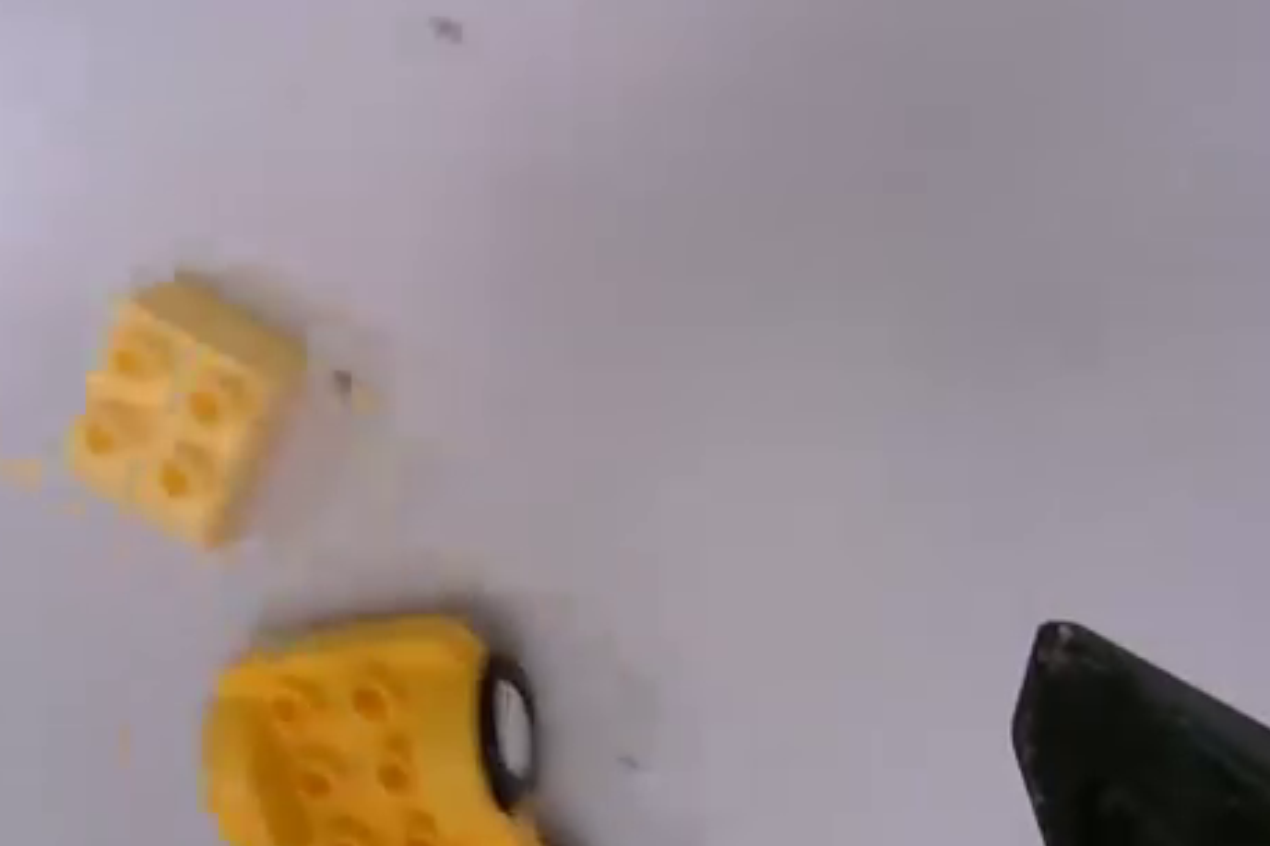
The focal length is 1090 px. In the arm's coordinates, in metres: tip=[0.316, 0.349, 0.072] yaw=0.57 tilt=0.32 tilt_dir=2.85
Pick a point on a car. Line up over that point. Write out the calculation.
Car: pixel (383, 781)
Where the gripper would land: (620, 371)
Error right in the picture ≈ -0.040 m
Error up in the picture ≈ -0.073 m
Picture right, in the arm's axes = (cos(yaw), sin(yaw)) = (cos(0.57), sin(0.57)) = (0.842, 0.540)
Picture up, in the arm's axes = (-sin(yaw), cos(yaw)) = (-0.540, 0.842)
Move = error right * picture right + error up * picture up = -0.040 * (0.842, 0.540) + (-0.073) * (-0.540, 0.842) = (0.006, -0.083) m
Target = tip + move = (0.316, 0.349) + (0.006, -0.083) = (0.322, 0.266) m
Distance to move = sqrt(0.006^2 + (-0.083)^2) = 0.083 m
Lined up before moving (within 0.02 m)? 0.083 >= 0.02, so no
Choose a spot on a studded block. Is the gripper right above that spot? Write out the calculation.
Studded block: pixel (183, 410)
Where the gripper would land: (620, 371)
Error right in the picture ≈ -0.074 m
Error up in the picture ≈ -0.005 m
Picture right, in the arm's axes = (cos(yaw), sin(yaw)) = (cos(0.57), sin(0.57)) = (0.842, 0.540)
Picture up, in the arm's axes = (-sin(yaw), cos(yaw)) = (-0.540, 0.842)
Move = error right * picture right + error up * picture up = -0.074 * (0.842, 0.540) + (-0.005) * (-0.540, 0.842) = (-0.060, -0.044) m
Target = tip + move = (0.316, 0.349) + (-0.060, -0.044) = (0.256, 0.305) m
Distance to move = sqrt((-0.060)^2 + (-0.044)^2) = 0.074 m
Lined up (within 0.02 m)? 0.074 >= 0.02, so no
